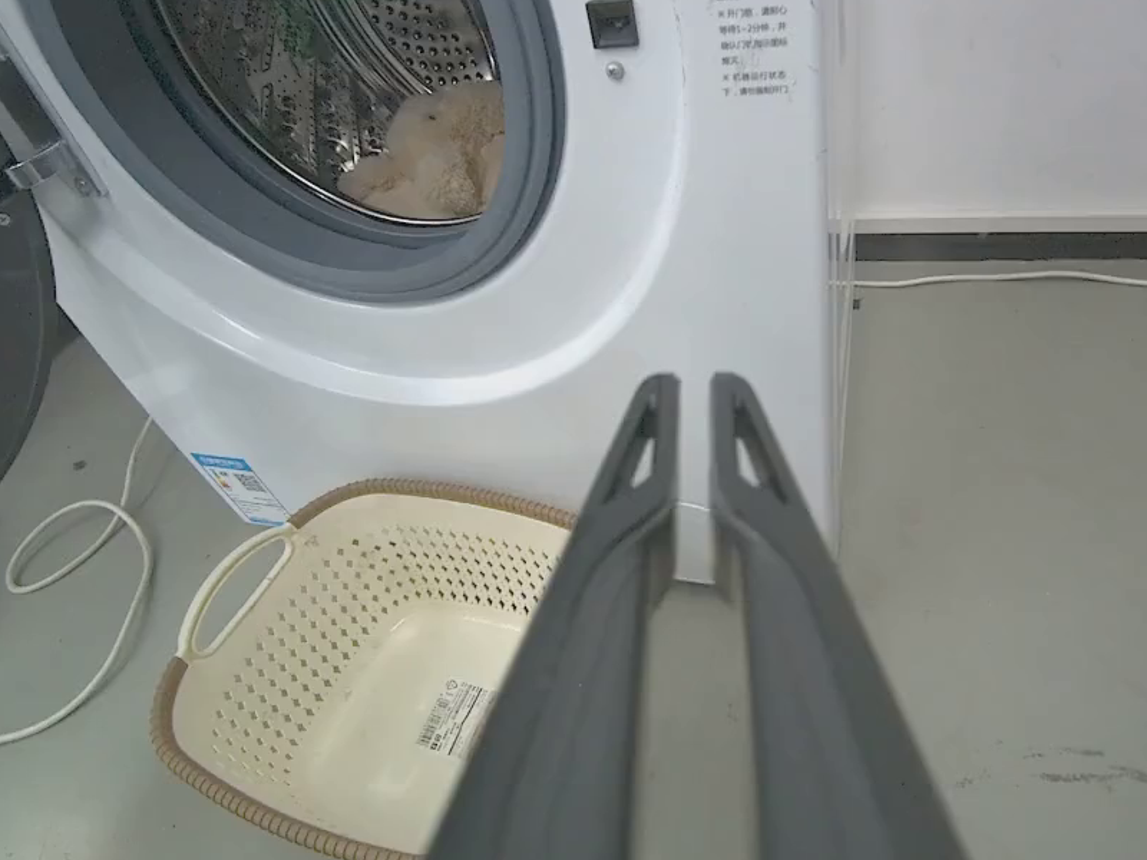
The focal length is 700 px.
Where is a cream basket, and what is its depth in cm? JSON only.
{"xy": [320, 713], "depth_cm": 58.0}
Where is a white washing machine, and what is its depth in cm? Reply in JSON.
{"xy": [194, 6], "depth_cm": 48.4}
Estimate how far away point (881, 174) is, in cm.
89.0
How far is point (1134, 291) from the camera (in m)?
0.841
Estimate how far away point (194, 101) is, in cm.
50.3
